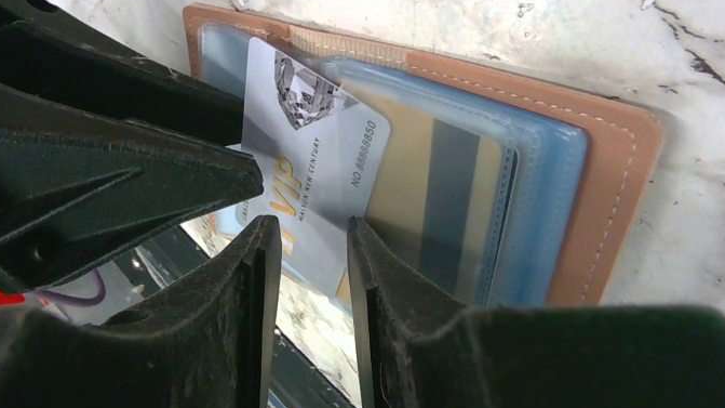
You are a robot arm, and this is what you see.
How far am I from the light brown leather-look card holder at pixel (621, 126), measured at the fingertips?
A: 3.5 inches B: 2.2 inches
A: 3.5 inches
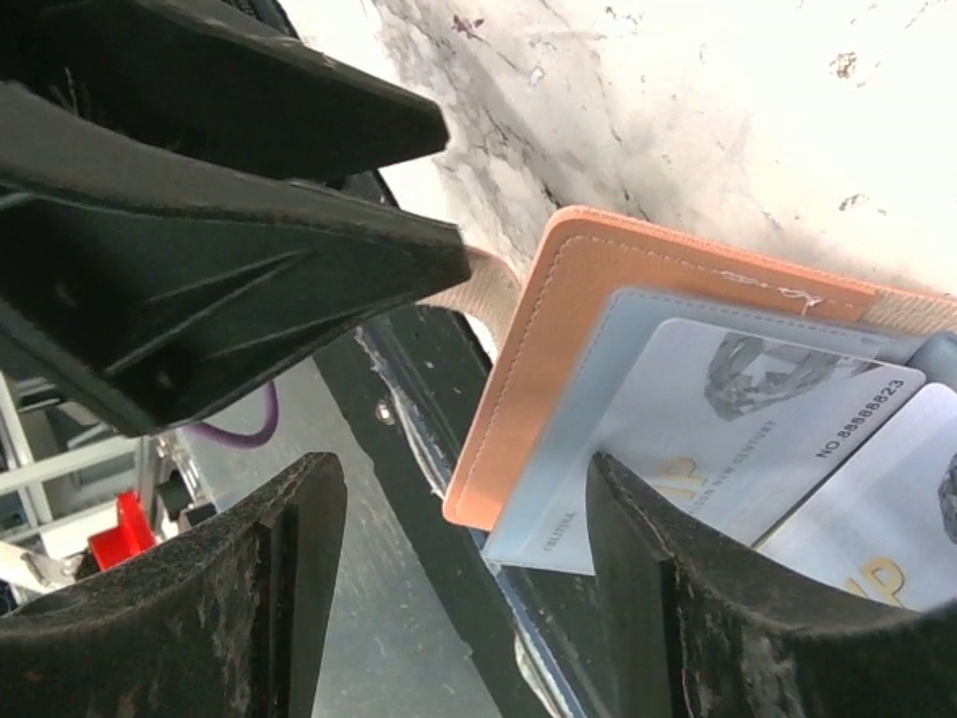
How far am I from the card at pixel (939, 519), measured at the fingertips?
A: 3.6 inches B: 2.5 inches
A: 3.6 inches
